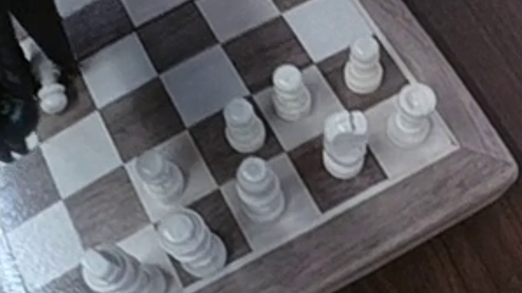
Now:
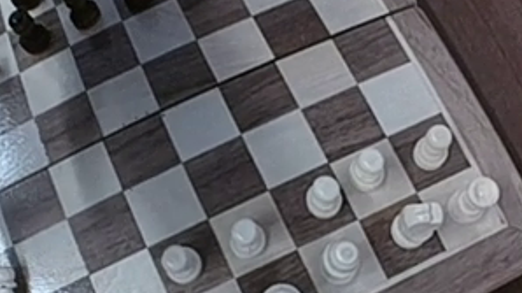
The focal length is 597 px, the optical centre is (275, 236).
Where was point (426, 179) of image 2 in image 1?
[361, 104]
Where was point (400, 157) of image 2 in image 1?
[330, 82]
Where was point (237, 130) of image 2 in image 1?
[154, 72]
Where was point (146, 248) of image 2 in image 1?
[61, 200]
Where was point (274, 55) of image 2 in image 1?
out of view
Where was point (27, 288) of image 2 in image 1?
out of view
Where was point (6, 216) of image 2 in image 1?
out of view
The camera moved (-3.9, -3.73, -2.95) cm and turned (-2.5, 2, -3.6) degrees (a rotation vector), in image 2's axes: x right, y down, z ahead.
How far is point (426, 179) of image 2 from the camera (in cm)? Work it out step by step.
Match in image 1: (361, 104)
Lens distortion: small
With the camera's turn undone = (361, 104) rotated by (2.5, -2, 3.6) degrees = (350, 82)
Disparity in y = 82 - 179 = -97 px
Pixels from centre = 82 - 236 = -154 px
Depth = (focal length × move down - pixels from centre × move ahead) / disparity = (597 × (-3.73) - (-154) × (-2.95)) / (-97) = (-2226.81 - 454.3) / (-97) = -2681.11 / (-97) = 27.6 cm
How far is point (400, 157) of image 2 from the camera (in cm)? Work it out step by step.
Match in image 1: (330, 82)
Lens distortion: small
With the camera's turn undone = (330, 82) rotated by (2.5, -2, 3.6) degrees = (320, 58)
Disparity in y = 58 - 157 = -99 px
Pixels from centre = 58 - 236 = -178 px
Depth = (focal length × move down - pixels from centre × move ahead) / disparity = (597 × (-3.73) - (-178) × (-2.95)) / (-99) = (-2226.81 - 525.1) / (-99) = -2751.91 / (-99) = 27.8 cm
